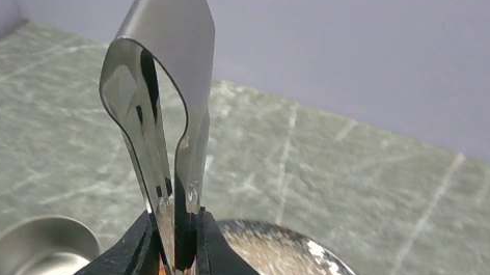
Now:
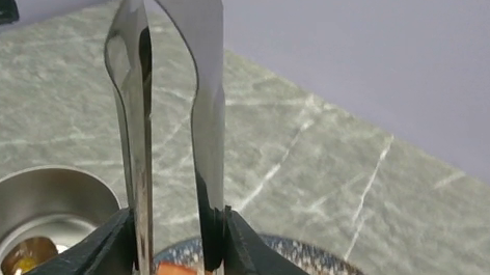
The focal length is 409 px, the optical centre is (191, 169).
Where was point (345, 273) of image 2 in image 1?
[279, 234]
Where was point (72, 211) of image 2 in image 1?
[55, 245]
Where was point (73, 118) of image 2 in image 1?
[24, 161]
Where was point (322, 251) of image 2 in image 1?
[258, 222]
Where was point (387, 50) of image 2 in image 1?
[275, 34]
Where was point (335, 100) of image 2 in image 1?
[244, 81]
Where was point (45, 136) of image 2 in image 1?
[5, 185]
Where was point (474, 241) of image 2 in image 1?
[371, 177]
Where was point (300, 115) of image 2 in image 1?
[219, 104]
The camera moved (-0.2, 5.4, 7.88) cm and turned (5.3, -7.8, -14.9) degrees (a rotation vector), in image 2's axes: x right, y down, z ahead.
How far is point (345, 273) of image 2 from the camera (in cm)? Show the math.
In image 1: (279, 234)
Lens distortion: small
With the camera's turn undone = (279, 234) rotated by (-5.3, 7.8, 14.9) degrees = (315, 306)
Parallax in y = 306 - 273 = 33 px
Pixels from centre = 306 - 169 = 137 px
Depth = (focal length * move down - pixels from centre * move ahead) / parallax = (409 * 5.4 - 137 * 7.88) / 33 = (2208.6 - 1079.56) / 33 = 1129.04 / 33 = 34.2 cm
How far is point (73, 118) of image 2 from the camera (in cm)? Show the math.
In image 1: (24, 161)
Lens distortion: small
With the camera's turn undone = (24, 161) rotated by (-5.3, 7.8, 14.9) degrees = (88, 164)
Parallax in y = 164 - 118 = 46 px
Pixels from centre = 164 - 169 = -5 px
Depth = (focal length * move down - pixels from centre * move ahead) / parallax = (409 * 5.4 - (-5) * 7.88) / 46 = (2208.6 - (-39.4)) / 46 = 2248 / 46 = 48.9 cm
